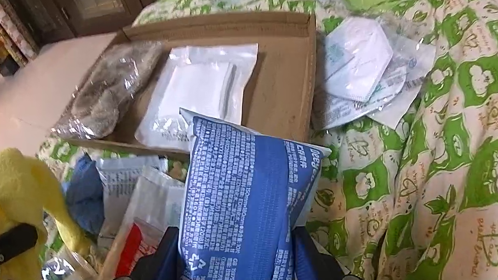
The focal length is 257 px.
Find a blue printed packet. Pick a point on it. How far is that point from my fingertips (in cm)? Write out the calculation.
Where the fingertips would meet: pixel (238, 235), depth ≈ 12.9 cm
Blue printed packet: pixel (241, 218), depth ≈ 10.1 cm
Forward = object depth - fingertip depth = 10.1 - 12.9 = -2.8 cm
Right of the fingertips ≈ 0.1 cm
Down from the fingertips ≈ -1.5 cm
Distance = √(forward² + right² + down²) = √((-2.8)² + 0.1² + (-1.5)²) = 3.2 cm
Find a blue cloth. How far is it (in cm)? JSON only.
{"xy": [84, 192], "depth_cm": 21.0}
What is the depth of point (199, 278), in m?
0.096
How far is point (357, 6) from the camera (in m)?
0.343
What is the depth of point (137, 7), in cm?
120.0
